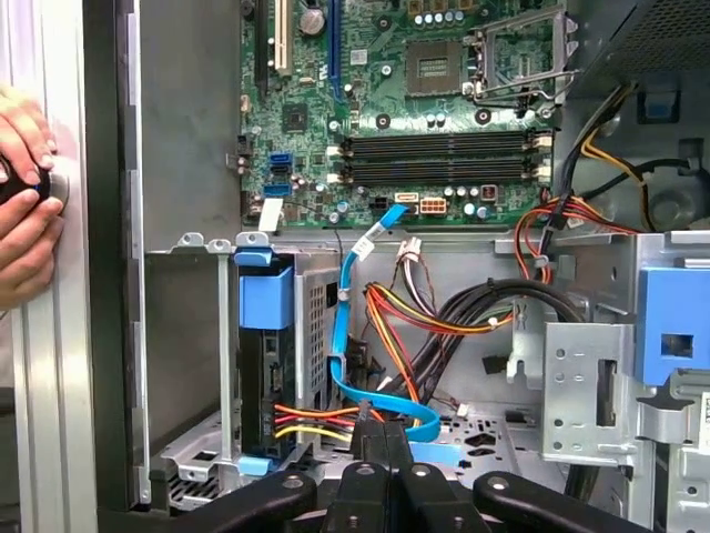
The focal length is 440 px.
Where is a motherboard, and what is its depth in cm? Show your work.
Pixel: (366, 119)
Endpoints: (241, 113), (551, 113)
Apparent span = 551 - 241 = 310 px
Actual span ~ 24.1 cm
Distance from the camera = focal length * actual span / apparent span = 440 * 24.1 / 310 = 34.2 cm
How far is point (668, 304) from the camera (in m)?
0.167
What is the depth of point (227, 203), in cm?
35.2
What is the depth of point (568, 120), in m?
0.320
